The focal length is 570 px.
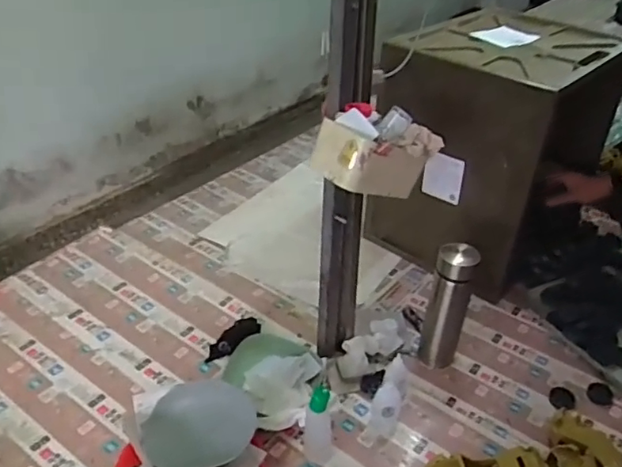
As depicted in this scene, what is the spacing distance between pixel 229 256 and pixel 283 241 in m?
0.121

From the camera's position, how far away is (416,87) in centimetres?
115.4

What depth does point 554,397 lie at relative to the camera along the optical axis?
3.088 feet

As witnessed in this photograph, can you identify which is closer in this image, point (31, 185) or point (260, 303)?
point (260, 303)

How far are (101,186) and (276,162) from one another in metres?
1.482

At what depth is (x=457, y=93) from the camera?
3.498ft

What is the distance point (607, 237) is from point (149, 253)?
1055 millimetres

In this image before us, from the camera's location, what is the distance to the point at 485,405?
3.059ft

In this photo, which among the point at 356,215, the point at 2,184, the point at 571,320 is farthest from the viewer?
the point at 2,184

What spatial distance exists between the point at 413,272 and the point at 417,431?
42.2 centimetres

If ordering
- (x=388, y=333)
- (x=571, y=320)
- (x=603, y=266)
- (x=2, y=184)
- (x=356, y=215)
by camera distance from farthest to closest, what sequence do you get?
(x=2, y=184) → (x=603, y=266) → (x=571, y=320) → (x=388, y=333) → (x=356, y=215)

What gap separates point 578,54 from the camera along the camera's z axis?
1083mm

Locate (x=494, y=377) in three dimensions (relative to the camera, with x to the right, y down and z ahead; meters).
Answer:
(0.325, 0.253, 0.987)

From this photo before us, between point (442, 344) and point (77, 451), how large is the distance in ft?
1.990

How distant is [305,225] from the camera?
1.282m

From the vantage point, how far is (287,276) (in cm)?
115.9

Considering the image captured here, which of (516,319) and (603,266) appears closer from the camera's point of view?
(516,319)

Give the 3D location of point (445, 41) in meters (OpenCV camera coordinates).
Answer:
(0.270, -0.385, 1.154)

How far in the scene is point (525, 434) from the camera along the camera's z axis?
87.0 centimetres

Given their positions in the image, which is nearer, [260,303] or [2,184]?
[260,303]

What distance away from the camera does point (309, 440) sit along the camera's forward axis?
2.713 ft

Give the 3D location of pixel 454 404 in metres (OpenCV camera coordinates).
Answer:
(0.237, 0.281, 0.922)

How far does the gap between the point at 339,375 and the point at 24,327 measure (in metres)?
0.587
